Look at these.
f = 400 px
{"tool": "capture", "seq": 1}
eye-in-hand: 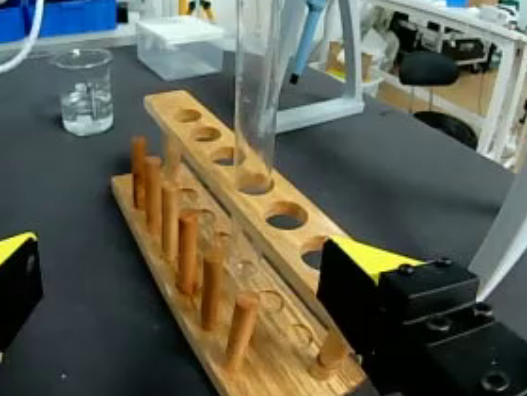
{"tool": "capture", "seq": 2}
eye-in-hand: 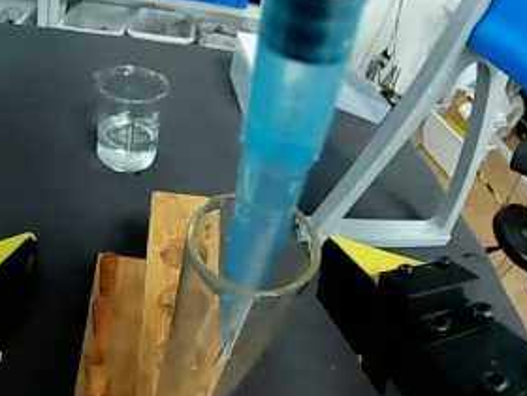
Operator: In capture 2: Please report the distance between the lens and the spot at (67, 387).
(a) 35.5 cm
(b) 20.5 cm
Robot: (b)
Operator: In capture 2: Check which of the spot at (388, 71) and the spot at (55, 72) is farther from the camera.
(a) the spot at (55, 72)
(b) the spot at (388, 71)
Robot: (b)
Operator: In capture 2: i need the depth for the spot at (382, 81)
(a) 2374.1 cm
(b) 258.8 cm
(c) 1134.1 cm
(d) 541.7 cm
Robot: (b)
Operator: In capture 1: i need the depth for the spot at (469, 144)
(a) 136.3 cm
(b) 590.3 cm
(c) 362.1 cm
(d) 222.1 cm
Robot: (a)
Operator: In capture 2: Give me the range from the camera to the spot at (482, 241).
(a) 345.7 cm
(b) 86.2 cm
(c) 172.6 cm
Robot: (c)
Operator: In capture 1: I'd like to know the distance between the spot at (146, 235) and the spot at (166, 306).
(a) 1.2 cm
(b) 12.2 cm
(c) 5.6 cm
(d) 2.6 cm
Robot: (c)
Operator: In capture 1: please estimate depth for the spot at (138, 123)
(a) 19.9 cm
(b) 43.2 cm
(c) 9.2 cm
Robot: (b)
